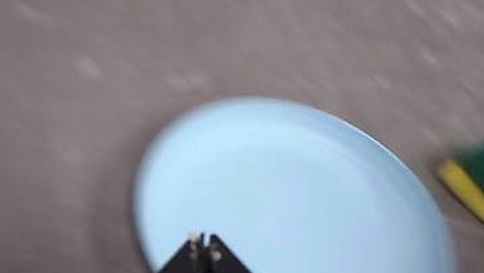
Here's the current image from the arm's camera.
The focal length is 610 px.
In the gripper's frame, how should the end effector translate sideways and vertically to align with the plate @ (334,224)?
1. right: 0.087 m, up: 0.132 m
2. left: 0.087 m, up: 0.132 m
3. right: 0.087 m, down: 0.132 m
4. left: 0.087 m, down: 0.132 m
3. right: 0.087 m, down: 0.132 m
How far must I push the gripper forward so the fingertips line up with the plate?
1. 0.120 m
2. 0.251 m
2. 0.251 m
